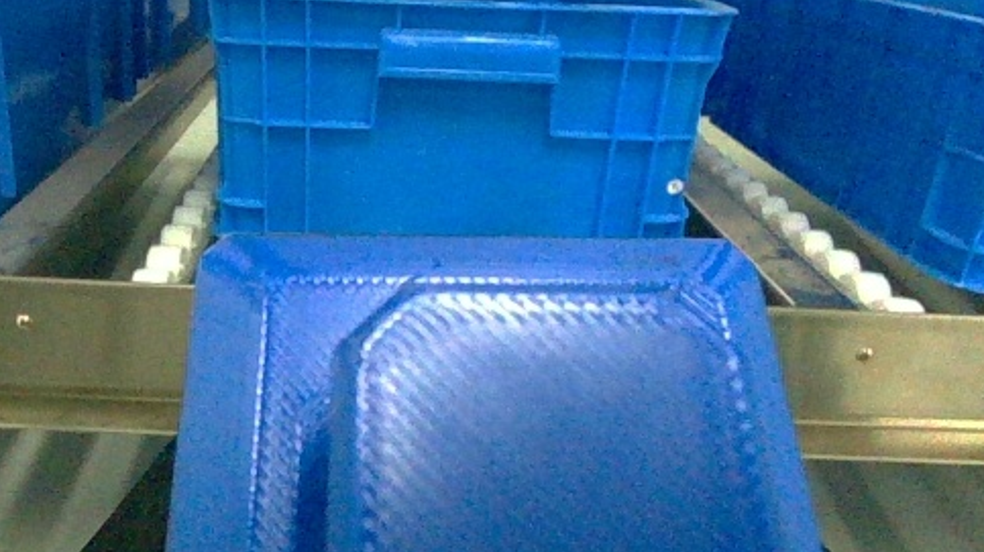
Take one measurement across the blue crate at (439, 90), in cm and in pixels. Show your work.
Real size ≈ 28.6 cm
Opposite edges: (220, 89), (700, 93)
Apparent size = √((700 − 220)² + (93 − 89)²) = 480 px
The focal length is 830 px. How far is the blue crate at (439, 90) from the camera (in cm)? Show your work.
Depth = focal length × real size ÷ apparent size = 830 × 28.6 ÷ 480 = 49.5 cm
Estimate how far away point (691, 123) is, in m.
0.500
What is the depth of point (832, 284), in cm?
55.2
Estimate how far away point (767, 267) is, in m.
0.498
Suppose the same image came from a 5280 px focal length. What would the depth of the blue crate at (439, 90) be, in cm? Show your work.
Depth = focal length × real size ÷ apparent size = 5280 × 28.6 ÷ 480 = 314.6 cm
